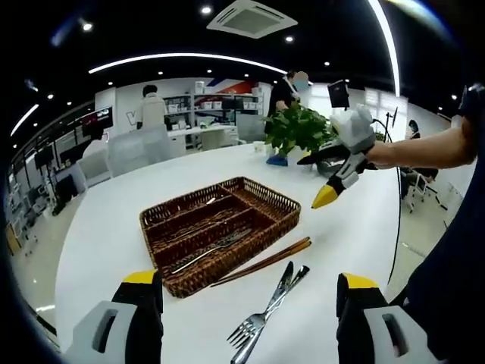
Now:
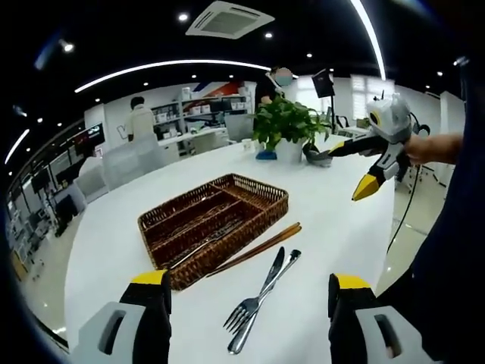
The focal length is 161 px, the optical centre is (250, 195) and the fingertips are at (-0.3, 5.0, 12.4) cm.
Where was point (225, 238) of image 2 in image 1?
[235, 248]
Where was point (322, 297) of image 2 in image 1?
[329, 317]
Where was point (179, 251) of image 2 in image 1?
[182, 255]
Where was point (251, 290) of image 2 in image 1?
[257, 305]
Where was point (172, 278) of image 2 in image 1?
[175, 286]
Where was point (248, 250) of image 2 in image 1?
[257, 262]
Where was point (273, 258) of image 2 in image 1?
[282, 272]
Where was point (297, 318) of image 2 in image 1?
[303, 336]
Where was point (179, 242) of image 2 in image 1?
[184, 246]
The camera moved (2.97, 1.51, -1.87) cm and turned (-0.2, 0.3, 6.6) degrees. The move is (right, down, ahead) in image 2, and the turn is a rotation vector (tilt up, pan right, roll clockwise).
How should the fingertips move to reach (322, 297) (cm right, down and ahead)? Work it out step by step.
In image 1: (329, 317)
Lens distortion: too large to triangulate
Estimated depth ≈ 20.1 cm
Right of the camera ≈ 11.5 cm
Down from the camera ≈ 16.5 cm
From the fingertips = (right, down, depth) − fingertips = (11.5, 16.5, 20.1) − (-0.3, 5.0, 12.4) = (11.8, 11.5, 7.7) cm
Between the fingers? no
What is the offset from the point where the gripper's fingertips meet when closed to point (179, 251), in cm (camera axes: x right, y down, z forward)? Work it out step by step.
In image 1: (182, 255)
Lens distortion: too large to triangulate
Estimated depth ≈ 30.7 cm
Right of the camera ≈ -15.4 cm
Down from the camera ≈ 12.1 cm
From the fingertips = (right, down, depth) − fingertips = (-15.4, 12.1, 30.7) − (-0.3, 5.0, 12.4) = (-15.1, 7.1, 18.3) cm
Between the fingers? no
